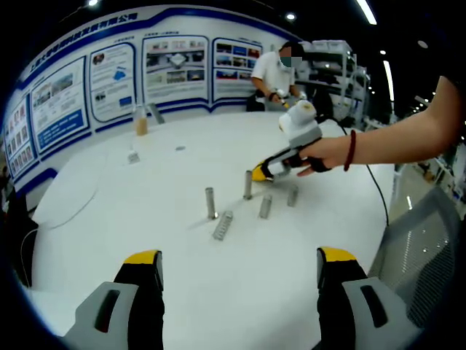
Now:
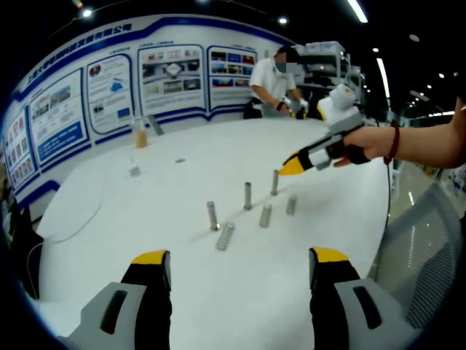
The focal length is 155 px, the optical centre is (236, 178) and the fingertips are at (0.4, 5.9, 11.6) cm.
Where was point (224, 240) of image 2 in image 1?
[222, 230]
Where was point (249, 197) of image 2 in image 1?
[249, 186]
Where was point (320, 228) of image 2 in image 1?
[320, 222]
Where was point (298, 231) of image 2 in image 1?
[299, 224]
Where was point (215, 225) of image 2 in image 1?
[213, 214]
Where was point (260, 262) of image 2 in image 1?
[258, 254]
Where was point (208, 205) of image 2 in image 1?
[206, 192]
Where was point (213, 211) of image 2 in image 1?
[211, 198]
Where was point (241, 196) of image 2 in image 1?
[241, 184]
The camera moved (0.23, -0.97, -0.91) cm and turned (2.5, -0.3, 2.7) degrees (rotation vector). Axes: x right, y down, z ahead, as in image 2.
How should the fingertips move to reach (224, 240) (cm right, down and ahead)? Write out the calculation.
Match in image 1: (222, 230)
Lens distortion: small
Corrected for the turn = (222, 230) rotated by (-2.5, 0.3, -2.7) degrees = (225, 238)
Parallax in y = 238 - 240 = -2 px, too small to triangulate
Depth by eye ≈ 23.3 cm
Right of the camera ≈ -1.9 cm
Down from the camera ≈ 9.9 cm
From the fingertips = (right, down, depth) - fingertips = (-1.9, 9.9, 23.3) - (0.4, 5.9, 11.6) = (-2.3, 4.0, 11.7) cm
Between the fingers? no
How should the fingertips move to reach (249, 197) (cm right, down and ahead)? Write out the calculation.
Match in image 1: (249, 186)
Lens distortion: small
Corrected for the turn = (249, 186) rotated by (-2.5, 0.3, -2.7) degrees = (250, 192)
Parallax in y = 192 - 197 = -5 px, too small to triangulate
Depth by eye ≈ 29.0 cm
Right of the camera = (x - centre x) × depth / focal length = (249 - 236) × 29.0 / 155 = 2.4 cm
Down from the camera = (y - centre y) × depth / focal length = (197 - 178) × 29.0 / 155 = 3.6 cm
From the fingertips = (right, down, depth) - fingertips = (2.4, 3.6, 29.0) - (0.4, 5.9, 11.6) = (2.0, -2.3, 17.4) cm
Between the fingers? no
